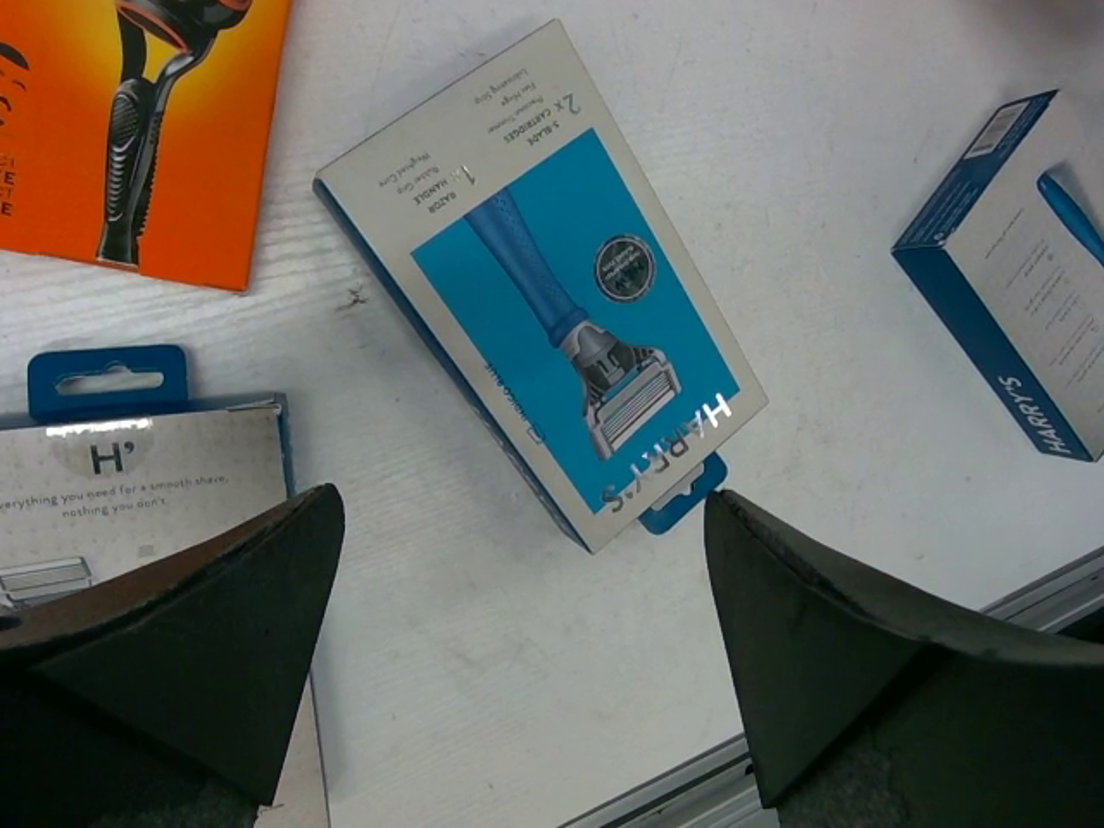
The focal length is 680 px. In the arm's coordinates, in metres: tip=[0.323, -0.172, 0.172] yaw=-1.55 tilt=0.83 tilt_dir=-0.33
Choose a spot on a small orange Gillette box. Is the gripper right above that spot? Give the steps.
Small orange Gillette box: pixel (135, 102)
Going straight down, the gripper lands at: (414, 418)
Offset right in the image ≈ -0.096 m
Offset up in the image ≈ 0.113 m
Image right, in the arm's axes = (cos(yaw), sin(yaw)) = (cos(-1.55), sin(-1.55)) = (0.021, -1.000)
Image up, in the arm's axes = (-sin(yaw), cos(yaw)) = (1.000, 0.021)
Move = offset right × image right + offset up × image up = -0.096 × (0.021, -1.000) + 0.113 × (1.000, 0.021) = (0.111, 0.098) m
Target = tip + move = (0.323, -0.172) + (0.111, 0.098) = (0.434, -0.074) m
Length of the move = √(0.111² + 0.098²) = 0.148 m
Lined up (within 0.02 m)? 0.148 ≥ 0.02, so no
